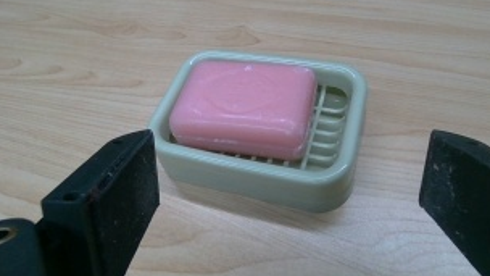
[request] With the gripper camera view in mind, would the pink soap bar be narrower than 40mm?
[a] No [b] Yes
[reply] a
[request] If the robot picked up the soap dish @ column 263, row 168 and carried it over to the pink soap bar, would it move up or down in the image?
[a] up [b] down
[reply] a
